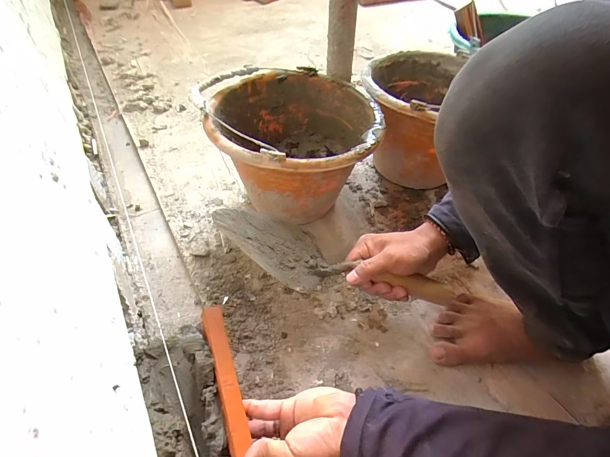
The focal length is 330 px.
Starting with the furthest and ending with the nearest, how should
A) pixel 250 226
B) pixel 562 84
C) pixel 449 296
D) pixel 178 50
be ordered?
pixel 178 50, pixel 449 296, pixel 250 226, pixel 562 84

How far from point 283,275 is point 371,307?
16.3cm

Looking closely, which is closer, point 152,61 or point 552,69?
point 552,69

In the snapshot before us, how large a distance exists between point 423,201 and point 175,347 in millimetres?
475

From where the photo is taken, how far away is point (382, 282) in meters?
0.402

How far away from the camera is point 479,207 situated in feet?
0.823

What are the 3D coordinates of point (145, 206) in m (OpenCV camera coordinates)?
(-0.282, -0.038, 0.582)

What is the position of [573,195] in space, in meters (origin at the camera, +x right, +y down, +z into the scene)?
(0.160, -0.019, 0.196)

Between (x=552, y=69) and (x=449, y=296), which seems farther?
(x=449, y=296)

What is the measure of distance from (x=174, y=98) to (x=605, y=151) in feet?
2.535

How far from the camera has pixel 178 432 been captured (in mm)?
323

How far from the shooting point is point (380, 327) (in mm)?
462

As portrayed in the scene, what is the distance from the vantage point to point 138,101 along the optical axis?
0.735 metres

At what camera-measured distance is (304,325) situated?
456 mm

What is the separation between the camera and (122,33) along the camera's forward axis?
2.934ft

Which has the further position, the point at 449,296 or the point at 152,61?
the point at 152,61

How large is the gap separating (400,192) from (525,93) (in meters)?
0.444

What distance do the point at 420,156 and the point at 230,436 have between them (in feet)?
1.559

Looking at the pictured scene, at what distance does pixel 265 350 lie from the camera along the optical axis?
0.435 m

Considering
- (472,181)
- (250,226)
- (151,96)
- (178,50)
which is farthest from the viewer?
(178,50)

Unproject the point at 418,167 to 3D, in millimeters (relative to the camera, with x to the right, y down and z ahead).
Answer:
(196, -105, 569)

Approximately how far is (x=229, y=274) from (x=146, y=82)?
22.15 inches

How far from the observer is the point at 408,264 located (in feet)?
1.250
